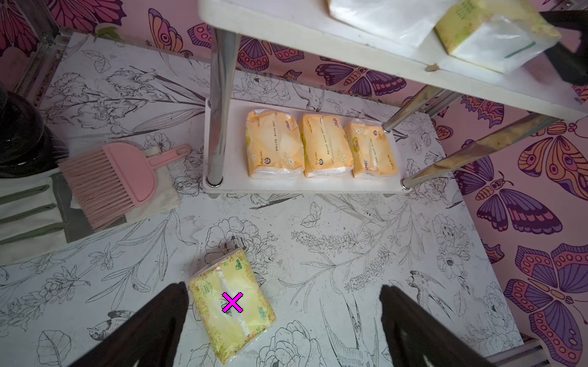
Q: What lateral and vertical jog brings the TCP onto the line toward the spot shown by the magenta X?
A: 3.2 in to the left, 8.5 in down.
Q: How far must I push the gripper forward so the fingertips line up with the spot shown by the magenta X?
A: Around 5.6 in.
